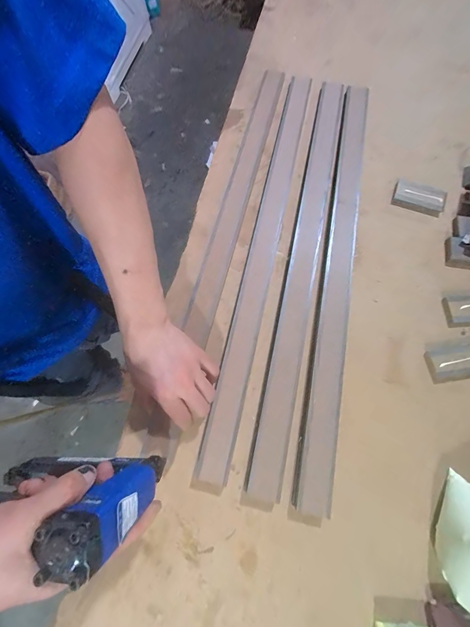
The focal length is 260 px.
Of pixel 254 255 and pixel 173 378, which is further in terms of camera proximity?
pixel 254 255

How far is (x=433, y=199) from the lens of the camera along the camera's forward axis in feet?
1.428

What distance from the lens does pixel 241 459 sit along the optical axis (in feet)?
1.134

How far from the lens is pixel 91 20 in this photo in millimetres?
201

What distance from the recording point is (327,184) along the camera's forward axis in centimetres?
45.5

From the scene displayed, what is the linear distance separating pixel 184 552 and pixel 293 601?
0.136 m

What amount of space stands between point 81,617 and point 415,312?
0.573m

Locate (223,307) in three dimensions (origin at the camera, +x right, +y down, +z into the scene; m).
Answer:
(-0.018, -0.010, 0.406)

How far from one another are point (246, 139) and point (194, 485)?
22.05 inches

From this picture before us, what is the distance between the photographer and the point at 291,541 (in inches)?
12.62

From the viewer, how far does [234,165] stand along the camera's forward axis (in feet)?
1.567

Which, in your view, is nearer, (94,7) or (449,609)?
(94,7)

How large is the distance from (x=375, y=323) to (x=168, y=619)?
0.447 m

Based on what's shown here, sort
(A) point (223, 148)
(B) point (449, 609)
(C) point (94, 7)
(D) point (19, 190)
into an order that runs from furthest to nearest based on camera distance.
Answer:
(A) point (223, 148) → (B) point (449, 609) → (D) point (19, 190) → (C) point (94, 7)

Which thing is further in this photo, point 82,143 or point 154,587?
point 154,587

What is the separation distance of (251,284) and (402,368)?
248mm

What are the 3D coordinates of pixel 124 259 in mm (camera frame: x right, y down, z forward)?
(-115, -56, 274)

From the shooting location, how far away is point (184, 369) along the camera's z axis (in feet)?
1.003

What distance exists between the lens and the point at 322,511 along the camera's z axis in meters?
0.311

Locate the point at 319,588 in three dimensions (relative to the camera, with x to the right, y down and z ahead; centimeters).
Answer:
(9.9, 32.1, 30.8)

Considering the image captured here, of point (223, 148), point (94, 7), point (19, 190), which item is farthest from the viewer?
point (223, 148)

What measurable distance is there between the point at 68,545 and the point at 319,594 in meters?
0.300

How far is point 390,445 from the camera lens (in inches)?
13.76
